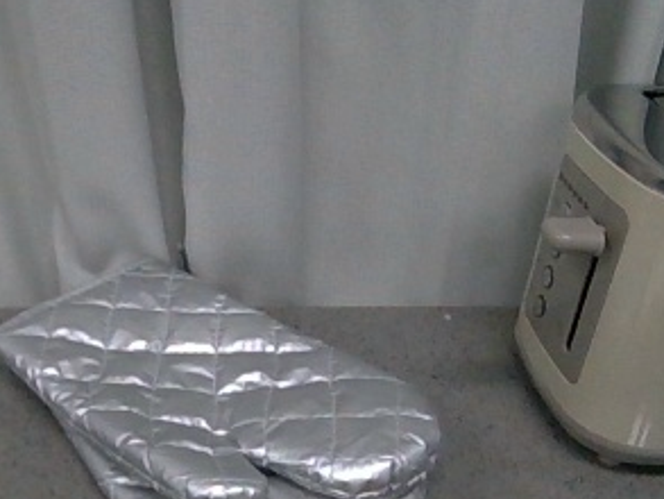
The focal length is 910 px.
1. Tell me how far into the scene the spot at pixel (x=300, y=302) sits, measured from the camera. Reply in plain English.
Around 0.693 meters.
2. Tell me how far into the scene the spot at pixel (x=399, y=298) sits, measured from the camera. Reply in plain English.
Around 0.704 meters.
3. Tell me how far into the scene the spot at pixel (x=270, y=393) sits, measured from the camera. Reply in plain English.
Around 0.531 meters.
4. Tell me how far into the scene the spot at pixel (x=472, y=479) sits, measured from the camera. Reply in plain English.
Around 0.537 meters.
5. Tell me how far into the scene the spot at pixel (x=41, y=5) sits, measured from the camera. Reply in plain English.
Around 0.539 meters.
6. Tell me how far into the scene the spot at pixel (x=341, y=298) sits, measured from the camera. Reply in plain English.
Around 0.699 meters.
